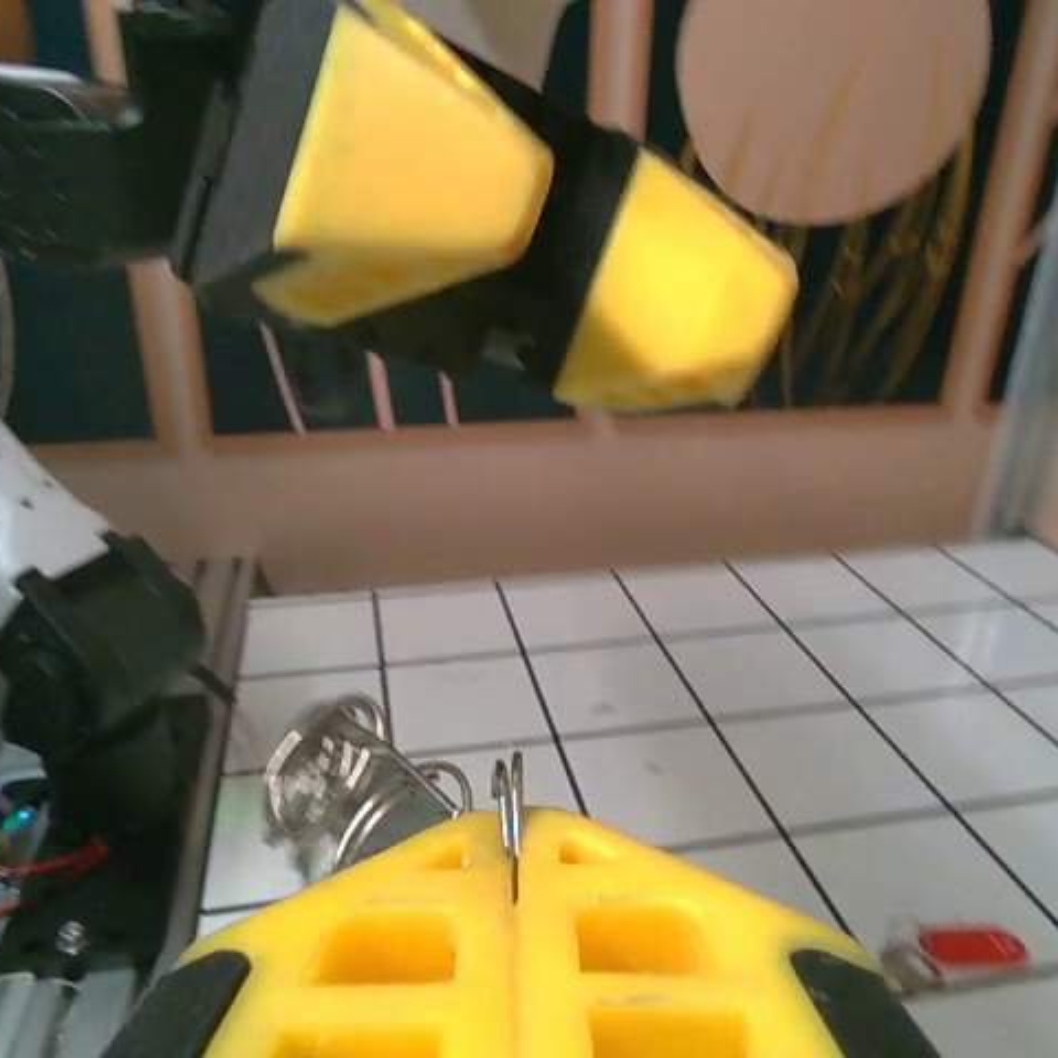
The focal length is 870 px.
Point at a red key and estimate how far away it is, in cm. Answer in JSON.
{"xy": [953, 946], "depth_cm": 39.3}
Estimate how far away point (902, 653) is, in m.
0.619
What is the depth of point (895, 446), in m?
0.815
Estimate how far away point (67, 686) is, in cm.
37.7
